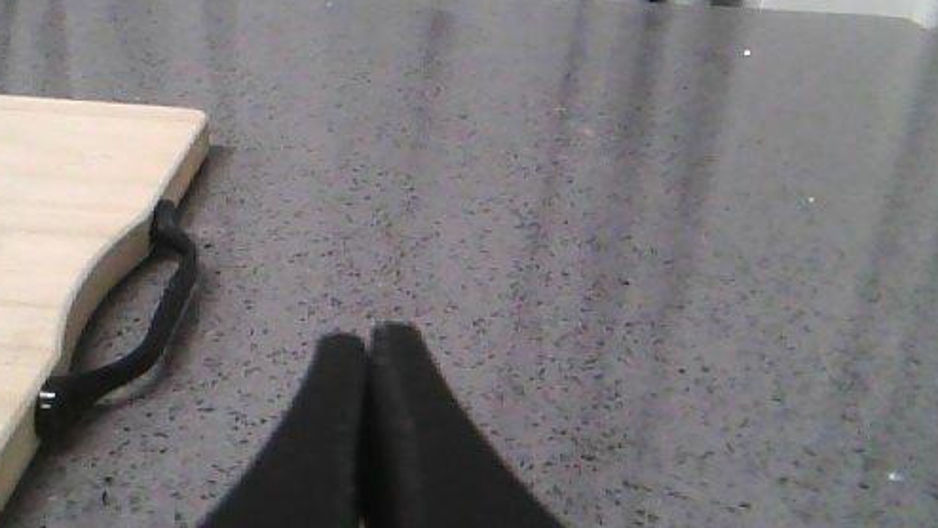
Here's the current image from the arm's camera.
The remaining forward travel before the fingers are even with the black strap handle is 10 centimetres.
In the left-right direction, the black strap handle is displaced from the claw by 8 centimetres left.
